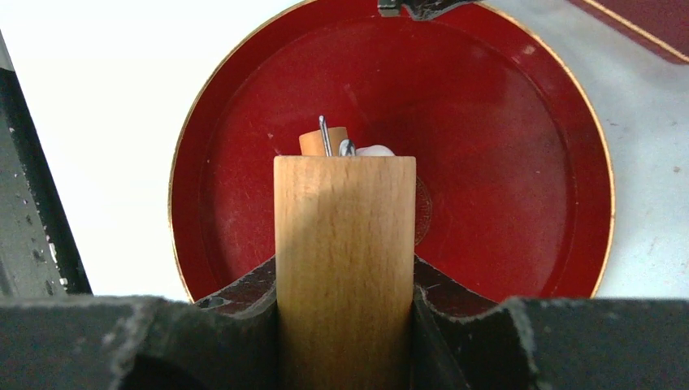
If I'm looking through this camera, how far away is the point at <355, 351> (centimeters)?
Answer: 7.9 cm
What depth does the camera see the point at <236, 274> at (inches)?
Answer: 10.6 in
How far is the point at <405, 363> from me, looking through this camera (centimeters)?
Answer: 8.5 cm
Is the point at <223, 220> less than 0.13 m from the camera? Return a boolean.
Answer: False
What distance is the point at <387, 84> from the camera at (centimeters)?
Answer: 25.4 cm
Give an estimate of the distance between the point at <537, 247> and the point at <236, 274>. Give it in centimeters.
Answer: 22.9 cm
